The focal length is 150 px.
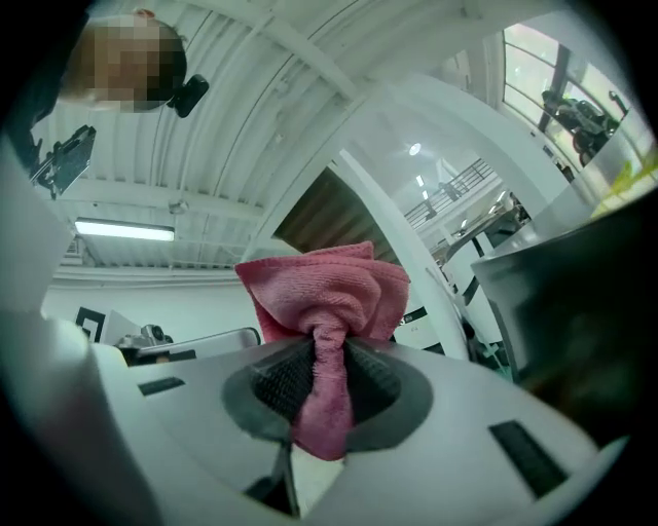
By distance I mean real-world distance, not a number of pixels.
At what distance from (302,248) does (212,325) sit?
204.6 cm

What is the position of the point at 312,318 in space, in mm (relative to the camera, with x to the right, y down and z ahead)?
(-9, 38, 96)

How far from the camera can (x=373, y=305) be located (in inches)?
4.03

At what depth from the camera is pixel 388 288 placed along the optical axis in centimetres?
10.6

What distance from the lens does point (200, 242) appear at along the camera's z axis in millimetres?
1897

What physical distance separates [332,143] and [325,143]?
0.078 meters

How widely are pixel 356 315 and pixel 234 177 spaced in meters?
1.981

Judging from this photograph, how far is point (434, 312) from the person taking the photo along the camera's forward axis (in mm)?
868

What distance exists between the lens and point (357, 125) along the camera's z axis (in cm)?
121.3

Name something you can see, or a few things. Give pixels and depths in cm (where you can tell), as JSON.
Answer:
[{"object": "fridge", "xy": [576, 299]}, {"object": "cloth", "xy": [327, 292], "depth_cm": 9.5}]

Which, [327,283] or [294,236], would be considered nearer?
[327,283]

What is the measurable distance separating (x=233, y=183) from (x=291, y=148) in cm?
76.7

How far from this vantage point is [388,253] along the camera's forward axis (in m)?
2.529

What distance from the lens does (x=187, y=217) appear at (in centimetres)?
155.2

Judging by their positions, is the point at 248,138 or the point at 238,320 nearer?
the point at 248,138

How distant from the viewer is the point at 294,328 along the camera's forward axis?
0.101 metres

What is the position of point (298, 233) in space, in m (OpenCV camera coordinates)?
(-0.429, -0.410, 2.403)

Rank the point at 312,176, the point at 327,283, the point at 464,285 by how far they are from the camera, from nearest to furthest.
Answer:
the point at 327,283 → the point at 464,285 → the point at 312,176
